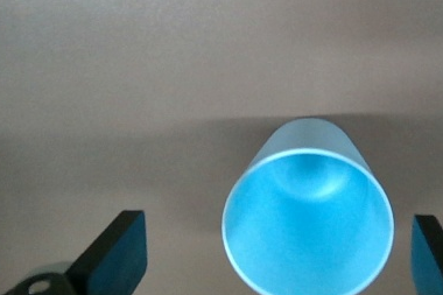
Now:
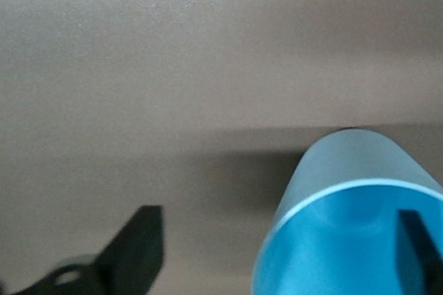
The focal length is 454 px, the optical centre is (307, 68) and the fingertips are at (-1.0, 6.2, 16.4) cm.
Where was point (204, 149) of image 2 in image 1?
[193, 135]
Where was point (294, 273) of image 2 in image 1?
[255, 218]
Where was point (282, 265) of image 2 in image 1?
[246, 213]
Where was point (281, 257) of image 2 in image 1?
[244, 207]
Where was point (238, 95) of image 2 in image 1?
[219, 92]
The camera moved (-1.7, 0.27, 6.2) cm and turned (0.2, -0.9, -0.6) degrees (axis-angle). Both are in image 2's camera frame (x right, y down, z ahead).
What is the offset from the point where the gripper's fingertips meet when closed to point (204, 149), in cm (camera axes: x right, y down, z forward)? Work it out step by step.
In image 1: (193, 135)
Lens distortion: small
With the camera's turn undone = (193, 135) rotated by (-0.2, 0.9, 0.6) degrees = (200, 135)
Parallax in y = 135 - 149 = -14 px
Pixels from centre = 135 - 68 = 67 px
Depth = (focal length · move down - pixels from centre · move ahead) / parallax = (454 · 0.27 - 67 · 6.2) / (-14) = (122.58 - 415.4) / (-14) = -292.82 / (-14) = 20.9 cm
Right of the camera = (x - centre x) · depth / focal length = (204 - 307) · 20.9 / 454 = -4.7 cm
Down from the camera = (y - centre y) · depth / focal length = (149 - 68) · 20.9 / 454 = 3.7 cm
From the fingertips = (right, down, depth) - fingertips = (-4.7, 3.7, 20.9) - (-1.0, 6.2, 16.4) = (-3.7, -2.5, 4.5) cm
Would the fingertips close on that exact spot? no
